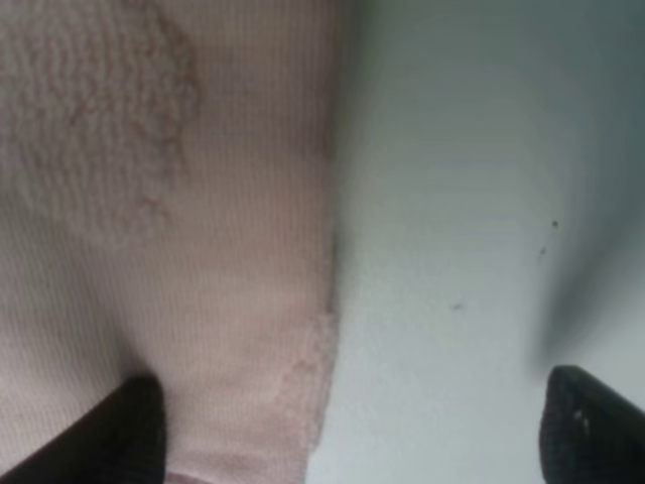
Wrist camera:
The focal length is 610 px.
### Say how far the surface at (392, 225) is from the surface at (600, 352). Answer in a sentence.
It's about 54 millimetres.

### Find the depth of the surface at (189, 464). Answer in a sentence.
I'd say 130 millimetres.

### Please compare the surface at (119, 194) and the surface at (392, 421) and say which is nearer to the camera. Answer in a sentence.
The surface at (119, 194) is closer to the camera.

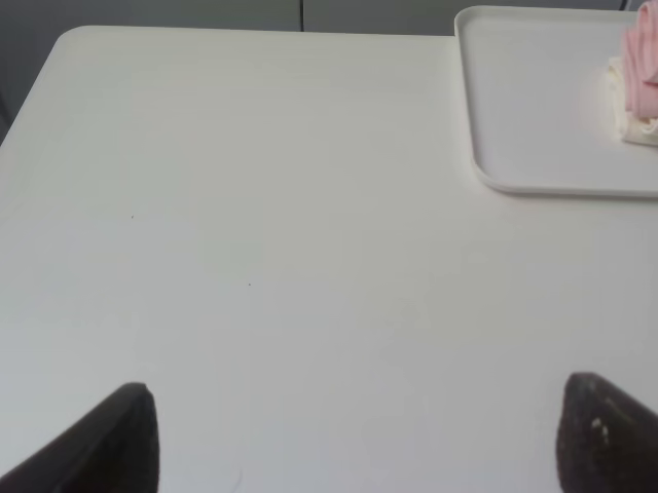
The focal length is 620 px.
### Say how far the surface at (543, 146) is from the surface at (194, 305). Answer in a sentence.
It's about 323 millimetres.

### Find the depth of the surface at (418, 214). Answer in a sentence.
I'd say 488 millimetres.

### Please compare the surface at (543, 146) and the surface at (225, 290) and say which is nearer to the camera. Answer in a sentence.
The surface at (225, 290) is closer to the camera.

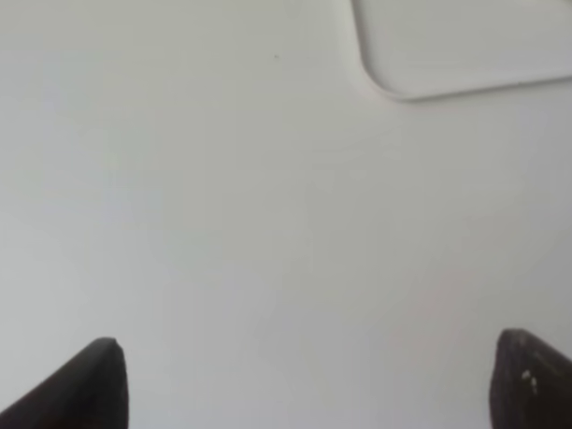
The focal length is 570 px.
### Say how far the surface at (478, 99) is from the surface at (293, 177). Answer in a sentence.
It's about 139 millimetres.

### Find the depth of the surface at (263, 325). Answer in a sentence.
I'd say 365 millimetres.

